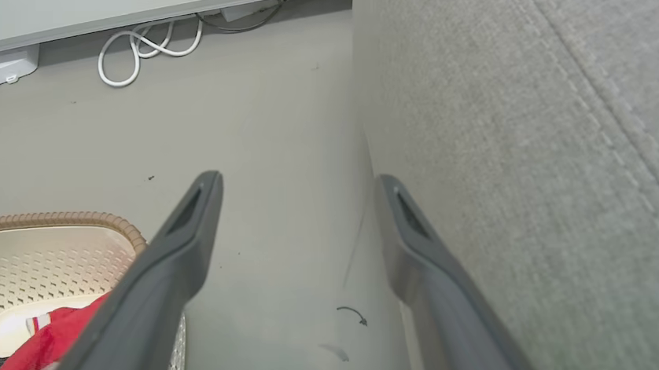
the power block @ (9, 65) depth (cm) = 64.4
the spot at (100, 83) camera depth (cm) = 63.4
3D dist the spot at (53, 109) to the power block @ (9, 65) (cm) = 15.8
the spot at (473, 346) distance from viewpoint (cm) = 6.3
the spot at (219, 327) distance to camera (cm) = 40.7
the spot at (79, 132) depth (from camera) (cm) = 57.4
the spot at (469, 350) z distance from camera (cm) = 6.2
